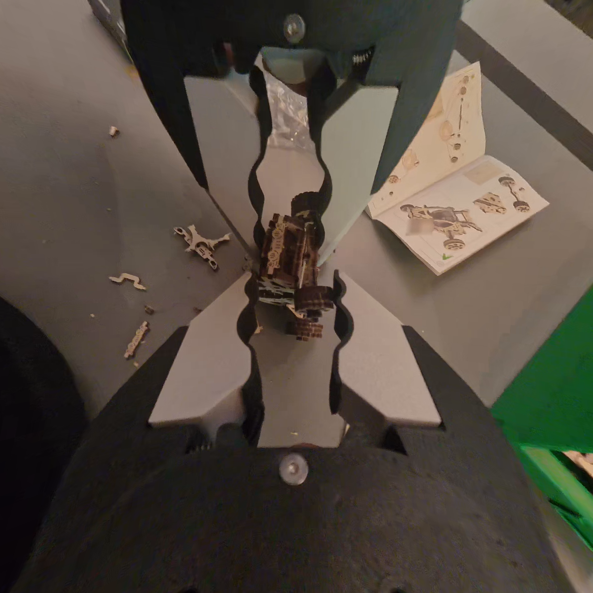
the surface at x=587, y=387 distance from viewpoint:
170 millimetres
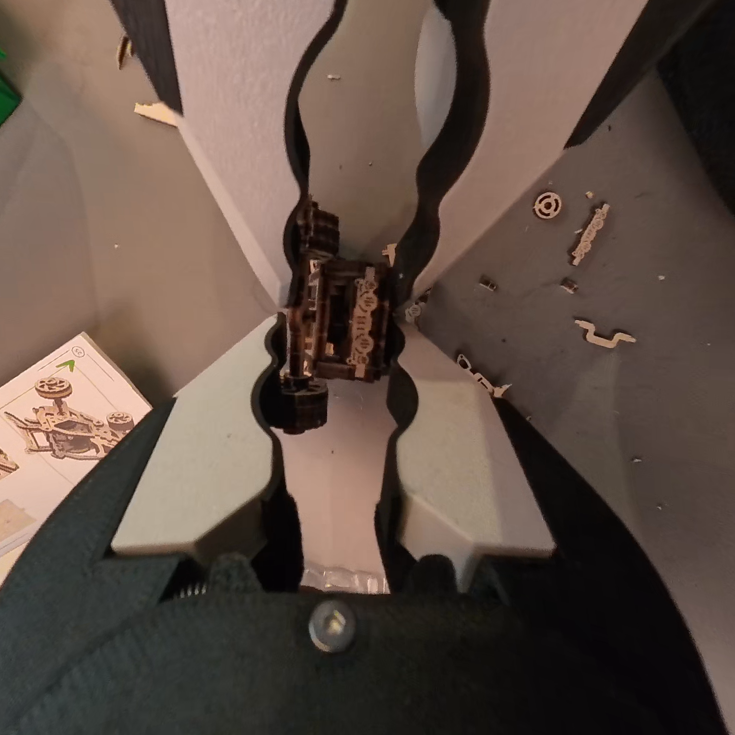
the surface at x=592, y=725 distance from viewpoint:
45 millimetres
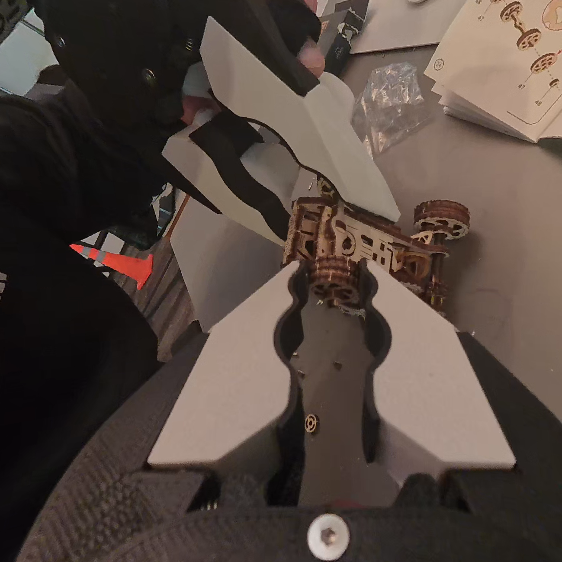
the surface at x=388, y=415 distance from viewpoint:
67 millimetres
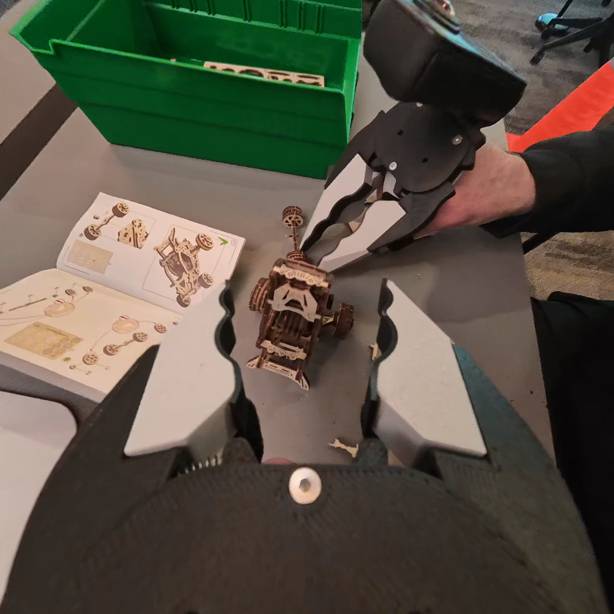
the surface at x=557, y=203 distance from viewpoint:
221 millimetres
